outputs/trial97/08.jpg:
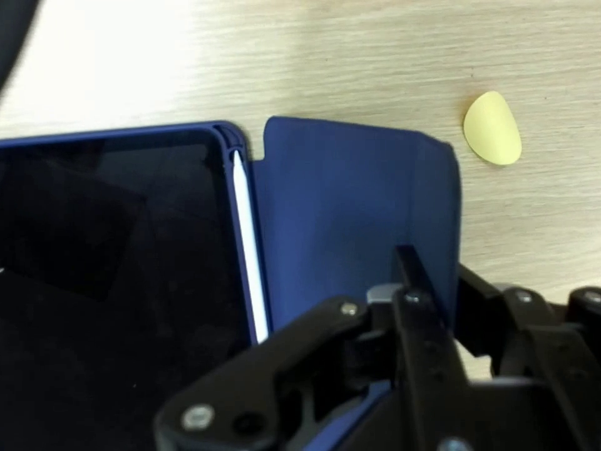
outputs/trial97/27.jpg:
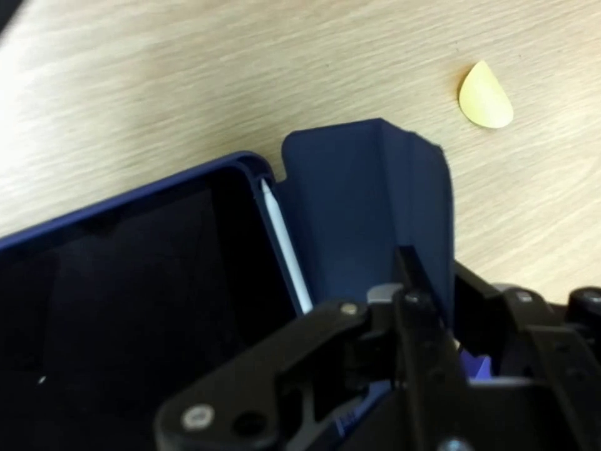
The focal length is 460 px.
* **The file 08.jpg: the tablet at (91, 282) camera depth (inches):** 12.0
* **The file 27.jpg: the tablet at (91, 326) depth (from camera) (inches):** 10.3
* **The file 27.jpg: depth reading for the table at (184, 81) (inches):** 9.8
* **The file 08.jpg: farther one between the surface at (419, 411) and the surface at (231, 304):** surface at (231, 304)
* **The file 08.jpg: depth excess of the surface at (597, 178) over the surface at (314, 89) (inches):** 2.1
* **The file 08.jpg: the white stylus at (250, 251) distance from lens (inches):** 12.3
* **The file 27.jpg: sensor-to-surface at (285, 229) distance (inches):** 11.3
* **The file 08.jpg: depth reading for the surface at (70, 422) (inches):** 13.4
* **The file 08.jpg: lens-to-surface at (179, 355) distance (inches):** 13.0
